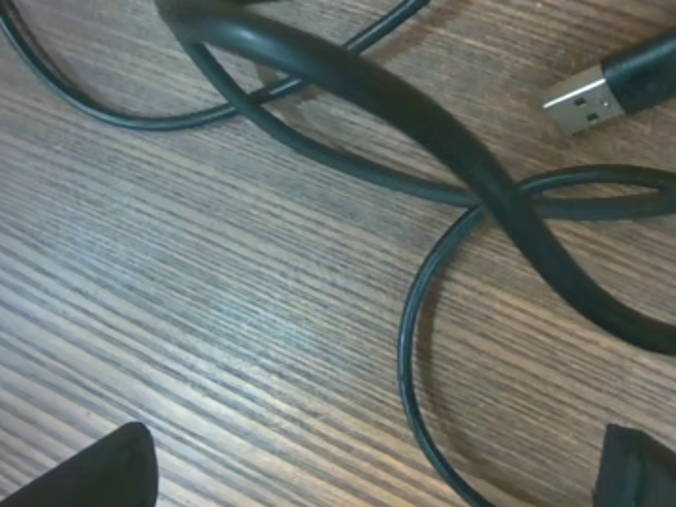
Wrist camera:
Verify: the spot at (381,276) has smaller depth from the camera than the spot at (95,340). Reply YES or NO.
YES.

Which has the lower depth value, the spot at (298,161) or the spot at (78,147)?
spot at (298,161)

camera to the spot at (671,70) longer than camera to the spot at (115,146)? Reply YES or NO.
NO.

